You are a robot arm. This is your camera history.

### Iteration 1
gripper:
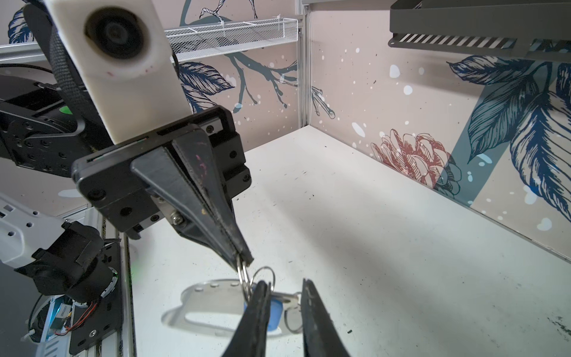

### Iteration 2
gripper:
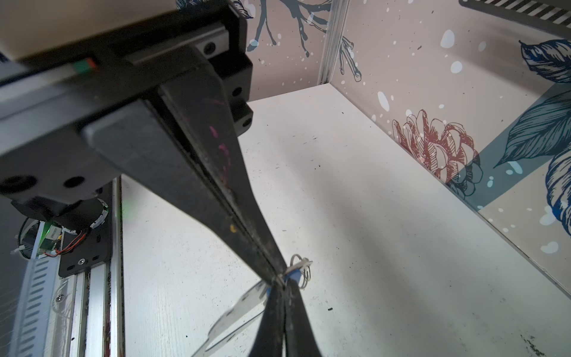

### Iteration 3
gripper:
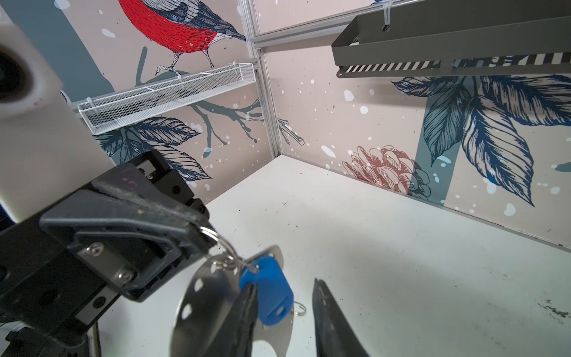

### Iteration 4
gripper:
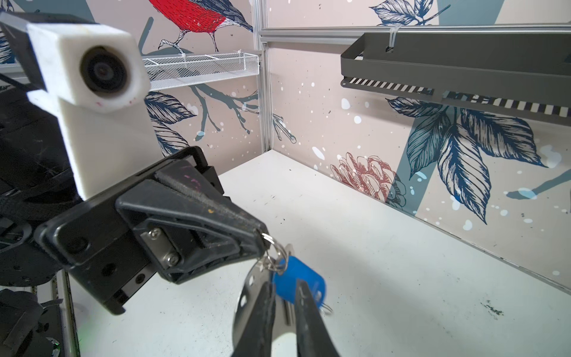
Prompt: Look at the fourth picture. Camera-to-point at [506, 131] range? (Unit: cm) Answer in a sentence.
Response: It's 41.9 centimeters away.

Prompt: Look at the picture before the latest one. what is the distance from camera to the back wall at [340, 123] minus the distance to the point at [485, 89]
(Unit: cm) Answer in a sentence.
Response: It's 26.4 centimeters deeper.

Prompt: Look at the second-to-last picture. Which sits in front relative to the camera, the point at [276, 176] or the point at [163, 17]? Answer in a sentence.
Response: The point at [163, 17] is the nearer one.

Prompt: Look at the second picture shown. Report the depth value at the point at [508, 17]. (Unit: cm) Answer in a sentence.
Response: The depth is 27.1 centimeters.

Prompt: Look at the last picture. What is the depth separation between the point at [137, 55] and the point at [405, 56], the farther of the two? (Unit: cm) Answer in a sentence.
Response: The point at [405, 56] is farther by 34.2 centimeters.

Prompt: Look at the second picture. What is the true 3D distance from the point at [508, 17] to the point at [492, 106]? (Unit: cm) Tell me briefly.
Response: approx 21.0 centimeters

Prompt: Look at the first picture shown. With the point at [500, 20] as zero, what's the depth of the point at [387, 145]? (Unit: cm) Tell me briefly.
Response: by 38.1 centimeters

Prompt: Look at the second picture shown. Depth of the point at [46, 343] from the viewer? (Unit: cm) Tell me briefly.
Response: Depth: 28.7 centimeters.

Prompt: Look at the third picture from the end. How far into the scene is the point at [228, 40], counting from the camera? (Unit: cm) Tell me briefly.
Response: Depth: 9.4 centimeters.

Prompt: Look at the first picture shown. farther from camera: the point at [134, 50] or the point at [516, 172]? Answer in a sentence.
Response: That would be the point at [516, 172].

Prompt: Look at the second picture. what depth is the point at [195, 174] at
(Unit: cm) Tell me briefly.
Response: Around 7.0 centimeters.

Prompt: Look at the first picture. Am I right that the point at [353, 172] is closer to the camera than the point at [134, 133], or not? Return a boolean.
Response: false

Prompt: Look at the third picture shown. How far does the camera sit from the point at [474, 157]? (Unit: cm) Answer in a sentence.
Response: The depth is 45.4 centimeters.

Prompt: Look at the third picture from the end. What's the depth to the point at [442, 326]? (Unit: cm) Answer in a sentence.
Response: That's 32.9 centimeters.

